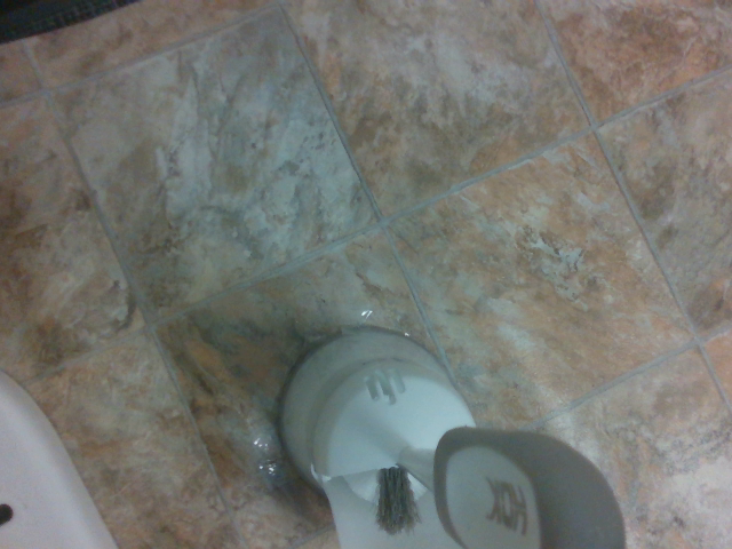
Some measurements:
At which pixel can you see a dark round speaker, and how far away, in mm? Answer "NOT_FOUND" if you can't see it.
NOT_FOUND

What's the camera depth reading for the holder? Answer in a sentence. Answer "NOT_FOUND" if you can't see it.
From where the picture was taken, the holder is about 374 mm away.

